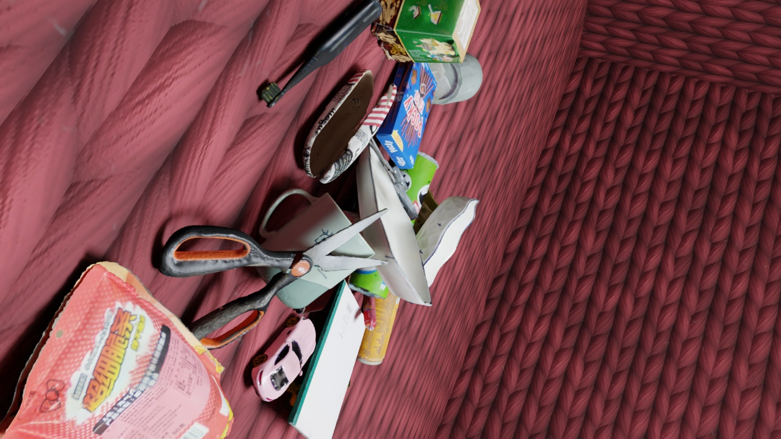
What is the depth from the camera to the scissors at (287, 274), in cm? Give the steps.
Edge pixels: (159, 268), (387, 209)
Actual size parallel to the image plane ≈ 21.6 cm
Apparent size = sqrt((387 - 159)^2 + (268 - 209)^2) = 236 px
Focal length ≈ 560 px
Distance = focal length * actual size / apparent size = 560 * 21.6 / 236 = 51.3 cm
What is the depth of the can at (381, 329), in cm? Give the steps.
Edge pixels: (389, 291), (369, 365)
Actual size parallel to the image plane ≈ 13.5 cm
Apparent size = sqrt((389 - 369)^2 + (365 - 291)^2) = 77 px
Distance = focal length * actual size / apparent size = 560 * 13.5 / 77 = 98.2 cm
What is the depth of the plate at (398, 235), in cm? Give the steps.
Edge pixels: (367, 147), (419, 304)
Actual size parallel to the image plane ≈ 21.7 cm
Apparent size = sqrt((419 - 367)^2 + (304 - 147)^2) = 165 px
Distance = focal length * actual size / apparent size = 560 * 21.7 / 165 = 73.6 cm
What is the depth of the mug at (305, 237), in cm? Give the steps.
Edge pixels: (261, 277), (342, 210)
Actual size parallel to the image plane ≈ 11.2 cm
Apparent size = sqrt((342 - 261)^2 + (277 - 210)^2) = 105 px
Distance = focal length * actual size / apparent size = 560 * 11.2 / 105 = 59.7 cm
